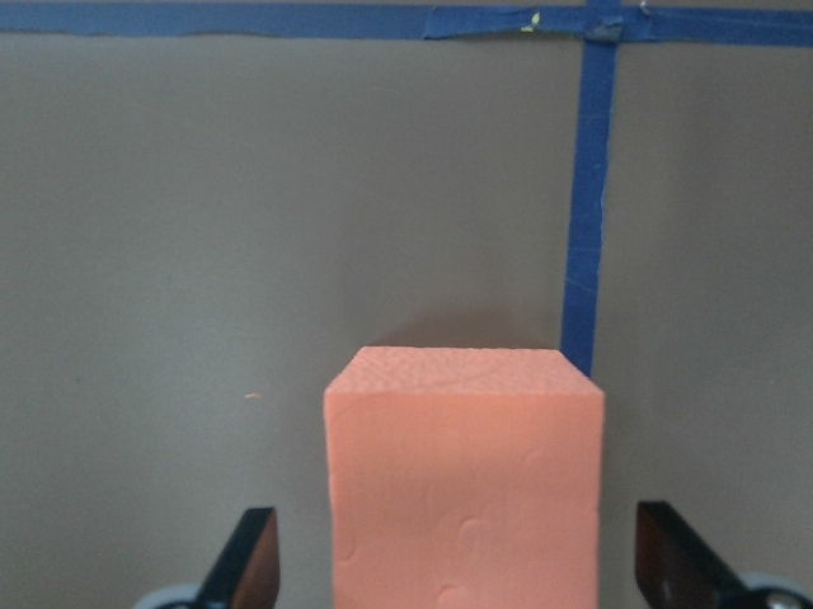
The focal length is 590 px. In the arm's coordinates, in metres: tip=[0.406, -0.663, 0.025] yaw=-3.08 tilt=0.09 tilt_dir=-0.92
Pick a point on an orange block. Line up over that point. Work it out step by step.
Orange block: pixel (464, 451)
Where the gripper would land: (452, 519)
Gap right in the picture ≈ 0.003 m
Gap up in the picture ≈ 0.030 m
Picture right, in the arm's axes = (cos(yaw), sin(yaw)) = (cos(-3.08), sin(-3.08)) = (-0.998, -0.062)
Picture up, in the arm's axes = (-sin(yaw), cos(yaw)) = (0.062, -0.998)
Move = gap right * picture right + gap up * picture up = 0.003 * (-0.998, -0.062) + 0.030 * (0.062, -0.998) = (-0.001, -0.030) m
Goal = tip + move = (0.406, -0.663) + (-0.001, -0.030) = (0.405, -0.693) m
Distance to move = sqrt((-0.001)^2 + (-0.030)^2) = 0.030 m
Lined up before the move (within 0.02 m)? 0.030 >= 0.02, so no
